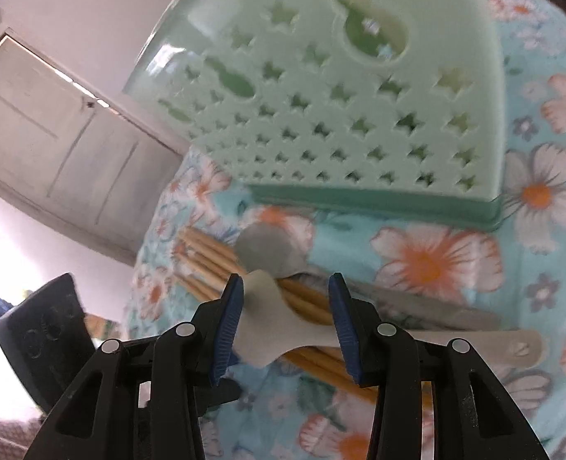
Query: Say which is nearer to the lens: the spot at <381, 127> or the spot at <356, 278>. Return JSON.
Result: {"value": "spot at <381, 127>"}
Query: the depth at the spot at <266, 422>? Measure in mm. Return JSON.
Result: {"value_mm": 117}
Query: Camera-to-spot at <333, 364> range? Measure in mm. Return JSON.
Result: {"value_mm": 112}
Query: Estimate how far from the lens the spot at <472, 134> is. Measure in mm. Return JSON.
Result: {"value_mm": 58}
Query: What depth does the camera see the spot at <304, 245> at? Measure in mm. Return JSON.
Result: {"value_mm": 152}
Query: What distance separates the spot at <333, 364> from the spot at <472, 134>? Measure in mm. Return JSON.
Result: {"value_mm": 116}
